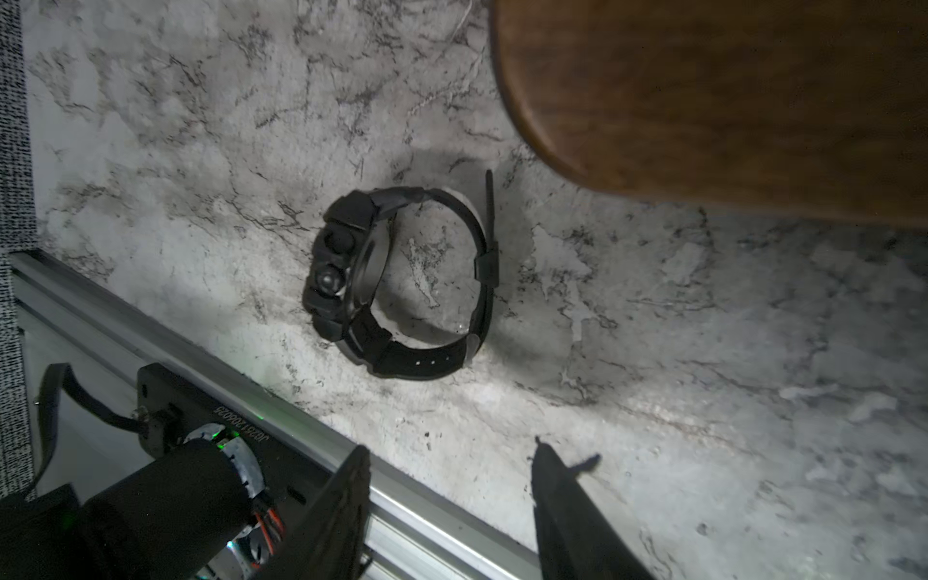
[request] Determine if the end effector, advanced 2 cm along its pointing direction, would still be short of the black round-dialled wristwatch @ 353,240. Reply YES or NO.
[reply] YES.
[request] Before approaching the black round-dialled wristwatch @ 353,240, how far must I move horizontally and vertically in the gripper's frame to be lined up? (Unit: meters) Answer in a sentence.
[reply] The in-plane displacement from the gripper axis to the black round-dialled wristwatch @ 353,240 amounts to 0.03 m to the left and 0.05 m up.
